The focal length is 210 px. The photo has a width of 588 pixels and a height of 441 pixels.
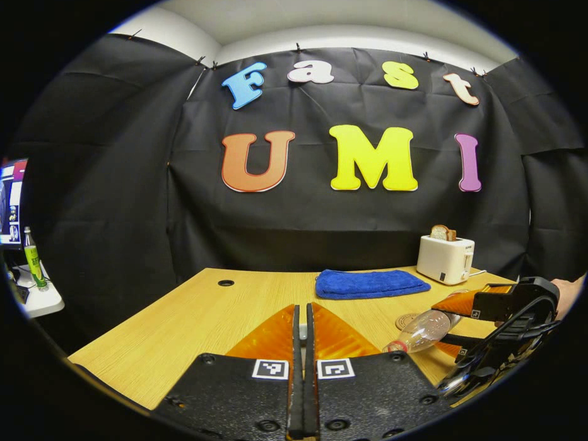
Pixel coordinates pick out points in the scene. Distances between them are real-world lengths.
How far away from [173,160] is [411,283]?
1.045 m

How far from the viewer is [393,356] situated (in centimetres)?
6.2

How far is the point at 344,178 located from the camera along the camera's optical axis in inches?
26.63

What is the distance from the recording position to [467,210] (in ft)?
1.996

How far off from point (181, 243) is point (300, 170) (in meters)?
0.590

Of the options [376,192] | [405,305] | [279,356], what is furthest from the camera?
[376,192]

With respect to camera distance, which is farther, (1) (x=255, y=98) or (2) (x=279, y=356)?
(1) (x=255, y=98)

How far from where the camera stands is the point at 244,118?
2.492 ft

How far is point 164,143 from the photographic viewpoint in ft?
2.305

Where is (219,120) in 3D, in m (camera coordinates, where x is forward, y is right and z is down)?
(0.776, -0.346, -0.520)

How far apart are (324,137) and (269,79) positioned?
49.2 centimetres

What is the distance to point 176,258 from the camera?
0.735 meters

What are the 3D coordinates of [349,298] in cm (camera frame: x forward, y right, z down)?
(46.3, 13.8, 22.6)

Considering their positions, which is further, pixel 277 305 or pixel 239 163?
pixel 239 163

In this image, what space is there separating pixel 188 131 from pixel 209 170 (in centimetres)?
28.5

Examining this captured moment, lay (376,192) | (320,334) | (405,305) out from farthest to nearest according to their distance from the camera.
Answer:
1. (376,192)
2. (405,305)
3. (320,334)

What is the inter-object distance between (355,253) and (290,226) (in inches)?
9.88

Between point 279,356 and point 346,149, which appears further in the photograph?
point 346,149

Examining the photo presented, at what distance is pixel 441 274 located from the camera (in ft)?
1.597

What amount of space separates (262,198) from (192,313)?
1.601ft

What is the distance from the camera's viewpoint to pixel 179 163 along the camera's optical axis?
74.7 cm

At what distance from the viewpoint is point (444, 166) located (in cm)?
61.7

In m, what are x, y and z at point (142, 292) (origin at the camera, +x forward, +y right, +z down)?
(0.569, -0.594, 0.312)
